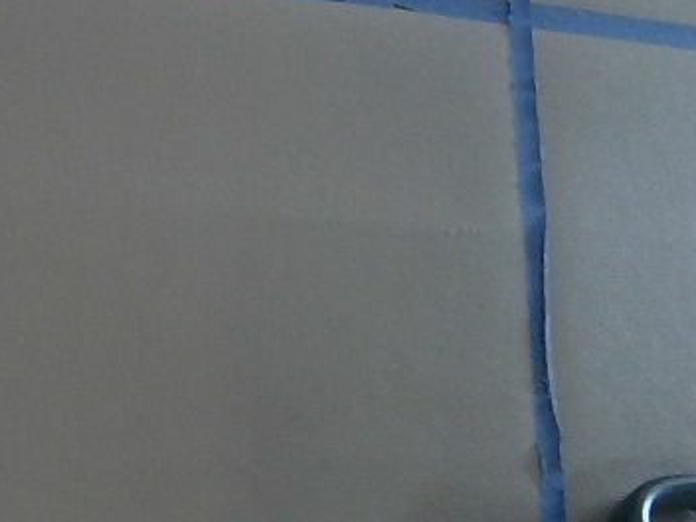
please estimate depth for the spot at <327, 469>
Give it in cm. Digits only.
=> 27.5
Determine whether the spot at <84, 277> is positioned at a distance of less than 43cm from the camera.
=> yep
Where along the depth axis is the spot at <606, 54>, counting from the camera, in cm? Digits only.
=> 34.9
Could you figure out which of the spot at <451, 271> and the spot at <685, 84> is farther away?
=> spot at <685, 84>
